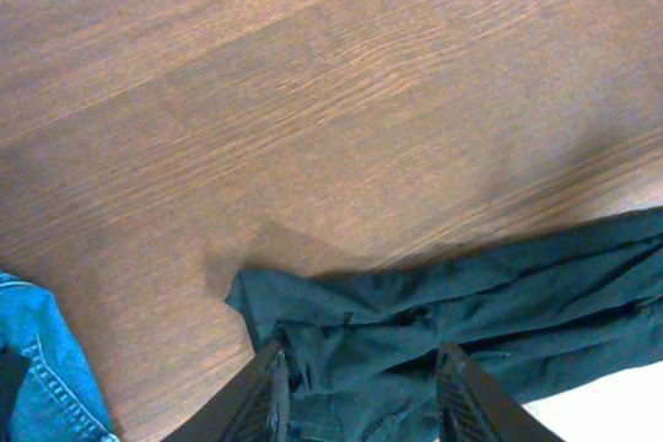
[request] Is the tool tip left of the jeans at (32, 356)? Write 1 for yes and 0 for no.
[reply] 0
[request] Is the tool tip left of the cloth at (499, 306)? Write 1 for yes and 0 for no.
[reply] 1
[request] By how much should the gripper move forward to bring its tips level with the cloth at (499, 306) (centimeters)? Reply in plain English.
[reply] Close to 20.8 cm.
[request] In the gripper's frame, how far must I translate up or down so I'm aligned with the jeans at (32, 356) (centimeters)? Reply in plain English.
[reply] It's 16.2 cm down in the gripper's frame.
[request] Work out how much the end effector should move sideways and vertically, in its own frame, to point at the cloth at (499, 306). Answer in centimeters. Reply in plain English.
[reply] Go 11.7 cm right and 14.6 cm down.
